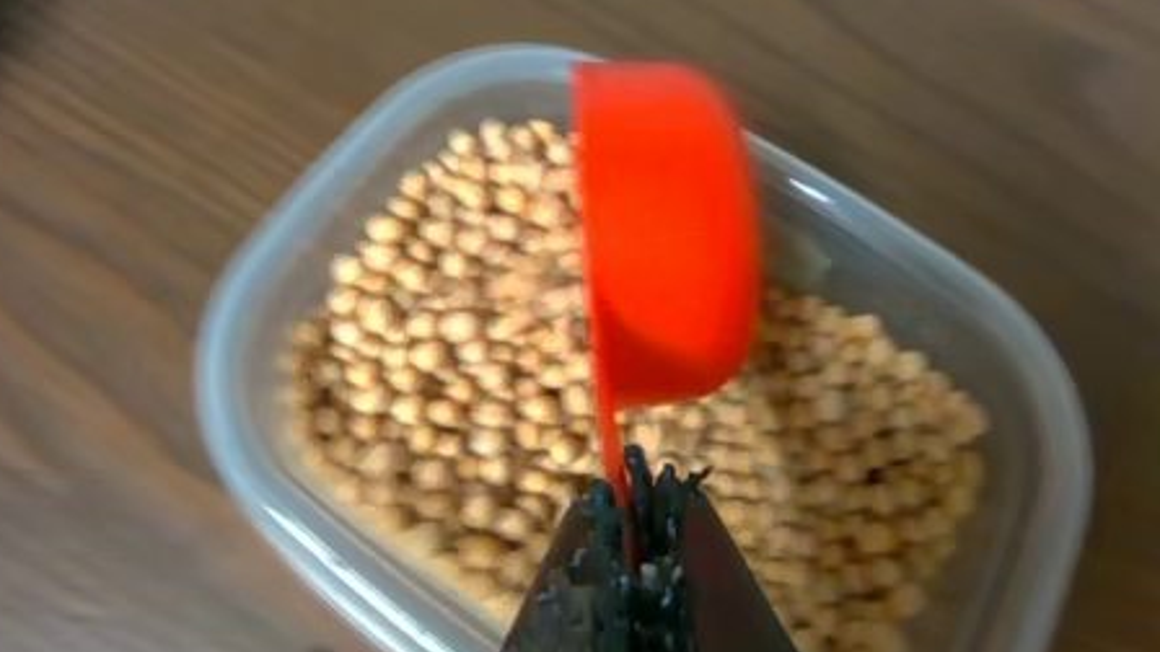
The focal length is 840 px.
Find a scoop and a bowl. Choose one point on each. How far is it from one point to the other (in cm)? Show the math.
Scoop: pixel (666, 192), depth ≈ 12.6 cm
Bowl: pixel (845, 252), depth ≈ 18.1 cm
Gap across the image ≈ 4.3 cm
Depth gap = 18.1 - 12.6 = 5.5 cm
Distance = √(gap across the image² + depth gap²) = √(4.3² + 5.5²) = 7.0 cm
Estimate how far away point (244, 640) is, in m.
0.199
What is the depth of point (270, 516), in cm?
14.8
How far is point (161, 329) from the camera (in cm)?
22.7
